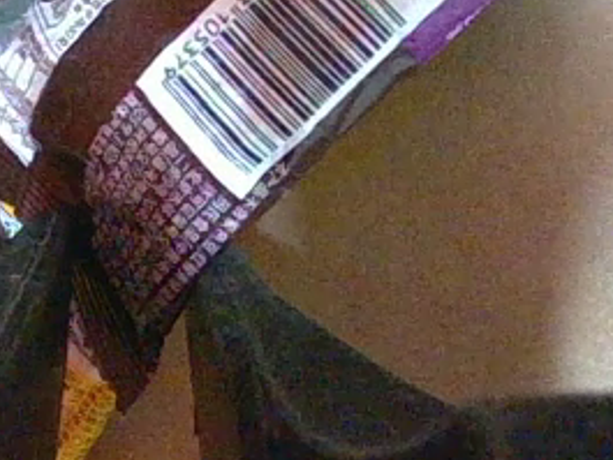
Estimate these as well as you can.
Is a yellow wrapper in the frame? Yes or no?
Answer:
Yes.
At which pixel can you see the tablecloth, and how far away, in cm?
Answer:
No tablecloth in view, so I can't say.
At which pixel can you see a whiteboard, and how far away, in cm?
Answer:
I don't see the whiteboard anywhere in the frame.
